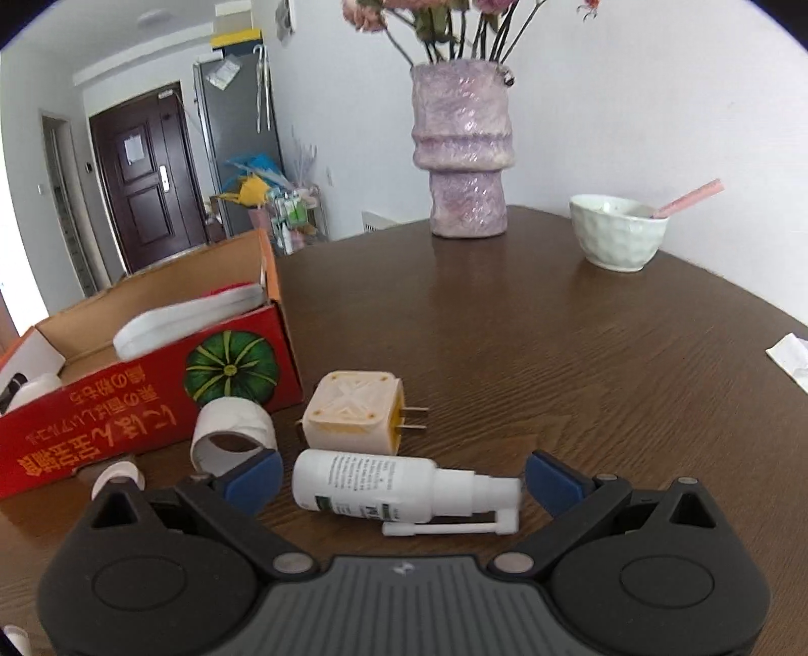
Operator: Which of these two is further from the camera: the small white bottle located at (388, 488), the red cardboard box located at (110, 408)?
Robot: red cardboard box
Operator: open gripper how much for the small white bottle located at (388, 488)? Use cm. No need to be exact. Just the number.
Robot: 3
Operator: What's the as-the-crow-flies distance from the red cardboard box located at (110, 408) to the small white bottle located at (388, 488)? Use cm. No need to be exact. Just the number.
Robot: 18
